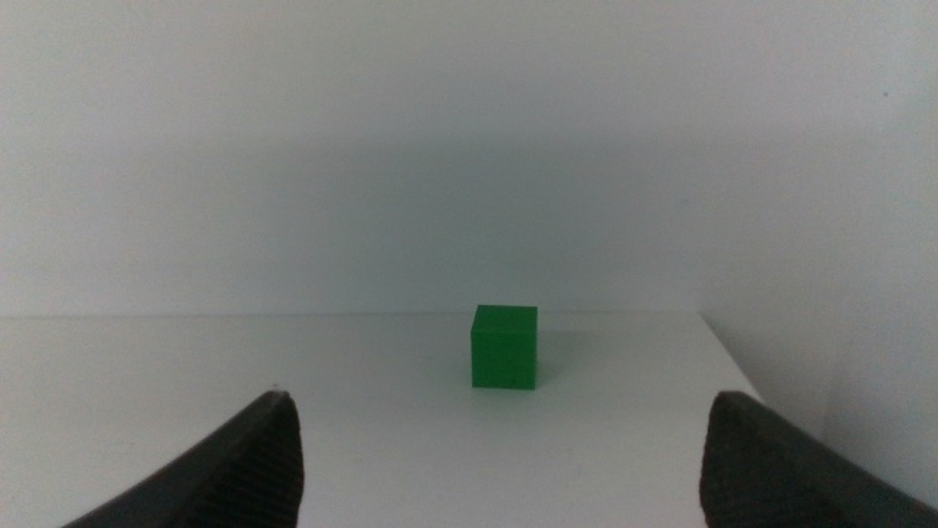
**Question:** What is the forward (approach-axis) distance from the jaw tips to the green cube at x=506, y=323?
**Answer:** Approximately 390 mm.

**Question:** Quick one: lateral offset from the jaws to the green cube at x=506, y=323?
**Answer:** It comes to 25 mm to the right.

